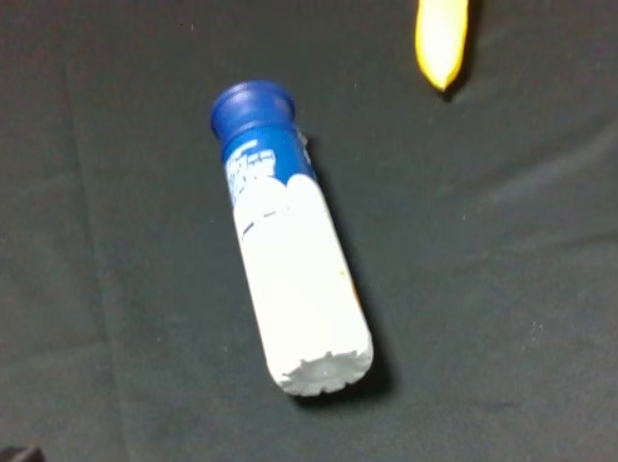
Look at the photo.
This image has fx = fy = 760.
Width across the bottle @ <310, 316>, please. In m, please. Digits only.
0.049
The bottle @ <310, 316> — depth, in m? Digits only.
0.353
